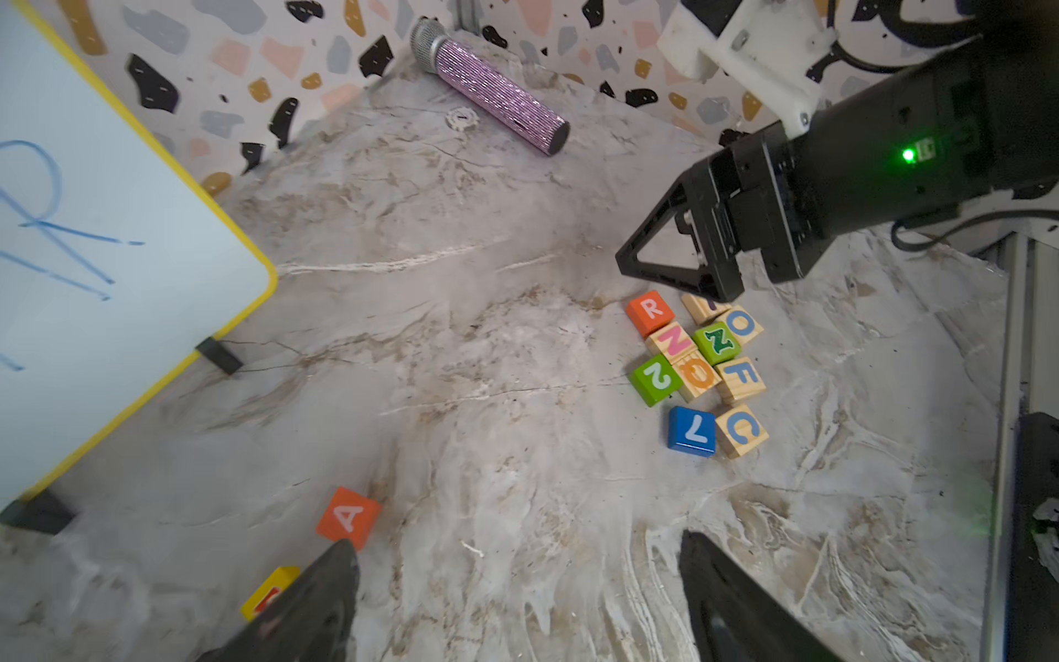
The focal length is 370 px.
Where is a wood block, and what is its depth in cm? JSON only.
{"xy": [741, 384], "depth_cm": 29.8}
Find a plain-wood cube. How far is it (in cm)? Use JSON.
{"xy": [700, 313], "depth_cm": 32.9}
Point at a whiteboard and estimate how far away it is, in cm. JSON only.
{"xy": [134, 274], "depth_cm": 24.9}
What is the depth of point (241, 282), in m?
0.296
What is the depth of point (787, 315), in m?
0.345
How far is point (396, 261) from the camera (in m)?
0.357
